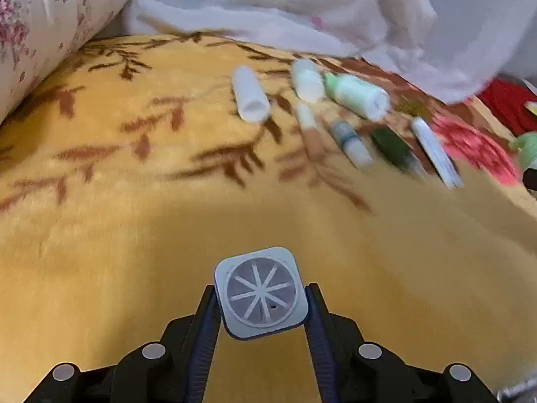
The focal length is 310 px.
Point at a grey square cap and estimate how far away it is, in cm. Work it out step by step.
Pixel: (260, 293)
Edges: (219, 304), (302, 283)
Size in the image = sqrt((302 - 219)^2 + (304 - 283)^2) = 86 px
True size: about 3.1 cm
Depth = focal length * true size / size in the image = 310 * 3.1 / 86 = 11.2 cm
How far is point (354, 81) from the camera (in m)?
0.361
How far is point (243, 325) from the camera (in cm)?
10.5
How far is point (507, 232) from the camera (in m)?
0.243
